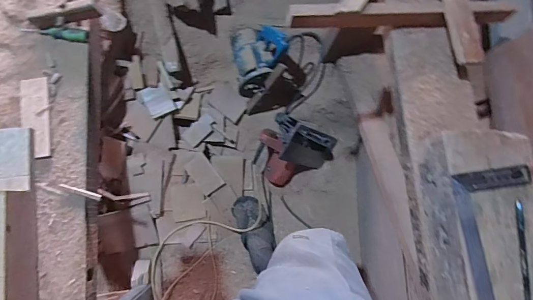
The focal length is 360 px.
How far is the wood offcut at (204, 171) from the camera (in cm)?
124.7
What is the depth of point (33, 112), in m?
0.948
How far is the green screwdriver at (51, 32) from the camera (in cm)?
96.4
